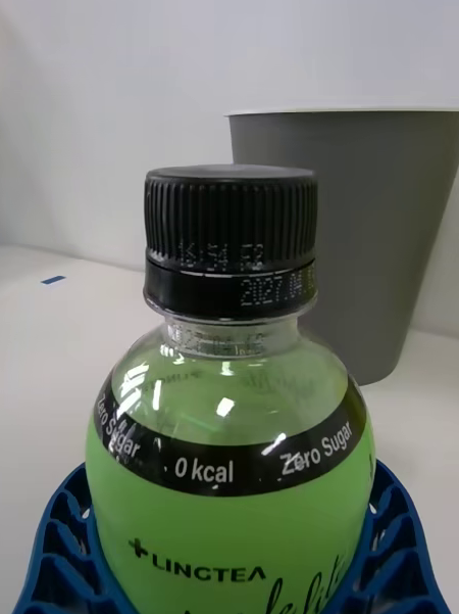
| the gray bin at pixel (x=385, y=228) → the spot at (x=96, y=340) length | 31.9 cm |
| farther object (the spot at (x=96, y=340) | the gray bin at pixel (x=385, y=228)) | the spot at (x=96, y=340) |
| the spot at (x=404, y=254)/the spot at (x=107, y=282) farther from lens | the spot at (x=107, y=282) |
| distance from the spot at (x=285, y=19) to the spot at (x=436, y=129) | 24.4 cm |
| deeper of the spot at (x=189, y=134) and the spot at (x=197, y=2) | the spot at (x=189, y=134) |
